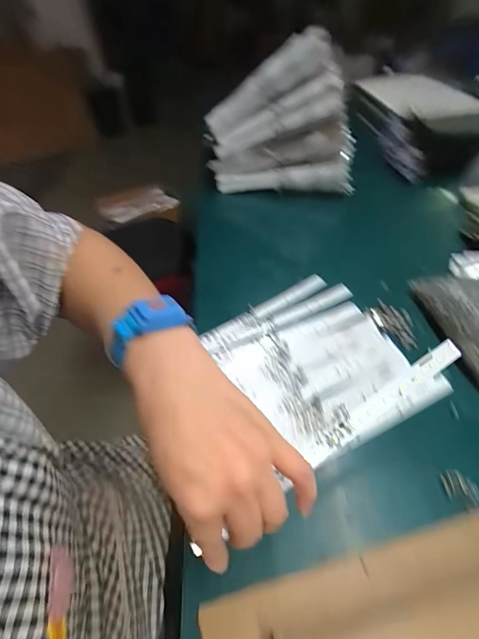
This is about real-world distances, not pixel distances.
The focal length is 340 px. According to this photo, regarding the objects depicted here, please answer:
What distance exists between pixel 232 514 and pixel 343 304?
38.1cm

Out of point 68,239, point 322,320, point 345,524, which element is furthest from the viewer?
point 322,320

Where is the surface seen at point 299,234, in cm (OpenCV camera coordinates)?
(17.3, -24.2, 96.7)

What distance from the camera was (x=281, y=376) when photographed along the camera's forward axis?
1.357 ft

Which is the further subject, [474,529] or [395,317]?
[395,317]

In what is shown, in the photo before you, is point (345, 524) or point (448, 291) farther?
point (448, 291)

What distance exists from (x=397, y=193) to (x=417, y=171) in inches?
2.72

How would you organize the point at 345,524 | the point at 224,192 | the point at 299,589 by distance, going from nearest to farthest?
the point at 299,589, the point at 345,524, the point at 224,192

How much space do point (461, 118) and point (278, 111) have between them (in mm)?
658

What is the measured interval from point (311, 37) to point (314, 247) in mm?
658

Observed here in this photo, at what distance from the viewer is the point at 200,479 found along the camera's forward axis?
0.188m

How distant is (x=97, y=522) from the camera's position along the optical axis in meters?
0.325

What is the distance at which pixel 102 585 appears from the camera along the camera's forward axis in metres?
0.289

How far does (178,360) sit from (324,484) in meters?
0.286

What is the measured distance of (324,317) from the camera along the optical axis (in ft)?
1.610

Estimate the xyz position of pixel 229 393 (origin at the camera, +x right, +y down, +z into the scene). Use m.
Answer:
(-0.007, 0.050, 0.228)

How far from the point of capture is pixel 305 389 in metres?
0.399

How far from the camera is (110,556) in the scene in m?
0.312

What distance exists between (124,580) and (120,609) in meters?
0.022

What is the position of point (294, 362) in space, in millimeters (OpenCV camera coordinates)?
(70, 54, 426)

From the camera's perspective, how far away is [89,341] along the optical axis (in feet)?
2.299

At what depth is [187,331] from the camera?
0.247m

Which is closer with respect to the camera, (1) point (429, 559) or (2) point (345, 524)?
(1) point (429, 559)
